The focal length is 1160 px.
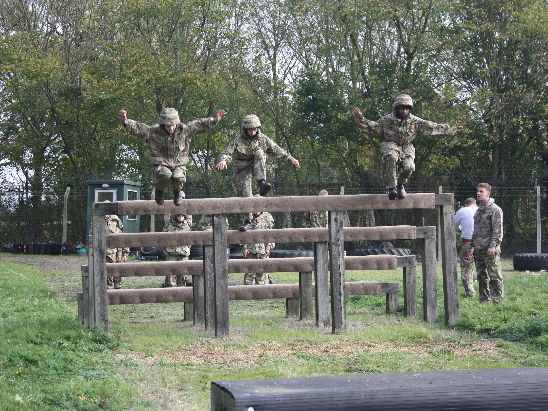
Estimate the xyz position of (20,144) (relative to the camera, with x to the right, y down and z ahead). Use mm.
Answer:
(-11805, -2851, 54158)

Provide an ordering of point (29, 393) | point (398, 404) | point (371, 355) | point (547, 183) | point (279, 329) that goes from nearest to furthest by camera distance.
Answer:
point (398, 404) < point (29, 393) < point (371, 355) < point (279, 329) < point (547, 183)

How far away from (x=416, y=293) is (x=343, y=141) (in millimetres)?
35703

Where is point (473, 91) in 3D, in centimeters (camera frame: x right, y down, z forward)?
(757, -431, 4404)

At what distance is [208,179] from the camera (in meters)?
42.6

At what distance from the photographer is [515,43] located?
4449cm

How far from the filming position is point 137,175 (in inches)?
1901

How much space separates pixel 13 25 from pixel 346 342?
4118 centimetres

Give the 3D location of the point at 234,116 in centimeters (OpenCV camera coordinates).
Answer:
(-183, -414, 5393)

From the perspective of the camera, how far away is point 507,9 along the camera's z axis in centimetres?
4326

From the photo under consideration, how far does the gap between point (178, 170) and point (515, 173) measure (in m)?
30.8

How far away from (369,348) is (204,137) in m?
41.0

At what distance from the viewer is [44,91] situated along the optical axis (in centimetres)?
4948

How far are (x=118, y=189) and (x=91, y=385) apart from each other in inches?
1206

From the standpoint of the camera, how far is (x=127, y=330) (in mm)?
15553

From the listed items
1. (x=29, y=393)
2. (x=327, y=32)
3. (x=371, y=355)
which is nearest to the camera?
(x=29, y=393)

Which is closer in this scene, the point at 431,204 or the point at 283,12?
the point at 431,204

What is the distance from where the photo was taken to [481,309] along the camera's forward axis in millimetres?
16969

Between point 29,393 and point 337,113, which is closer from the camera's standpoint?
point 29,393

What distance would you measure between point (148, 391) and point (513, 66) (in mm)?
36094

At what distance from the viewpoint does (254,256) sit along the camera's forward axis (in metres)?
24.0

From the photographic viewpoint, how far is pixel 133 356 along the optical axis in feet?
42.4

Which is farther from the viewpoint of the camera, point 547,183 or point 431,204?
point 547,183
